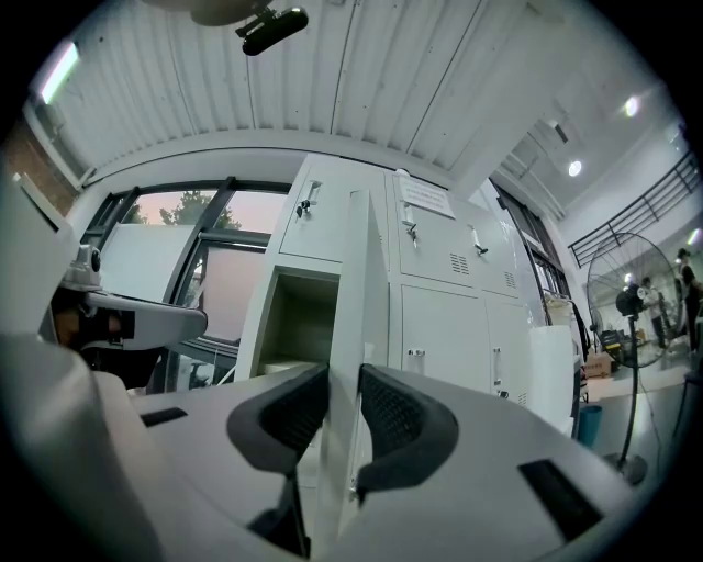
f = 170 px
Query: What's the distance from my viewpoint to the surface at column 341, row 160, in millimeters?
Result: 518
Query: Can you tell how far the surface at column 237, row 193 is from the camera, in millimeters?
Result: 1315
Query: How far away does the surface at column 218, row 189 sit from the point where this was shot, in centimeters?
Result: 125.1
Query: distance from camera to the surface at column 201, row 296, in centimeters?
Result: 100.7
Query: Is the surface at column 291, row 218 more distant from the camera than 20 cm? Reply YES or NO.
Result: YES.
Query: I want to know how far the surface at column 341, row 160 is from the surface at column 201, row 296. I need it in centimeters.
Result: 130.6
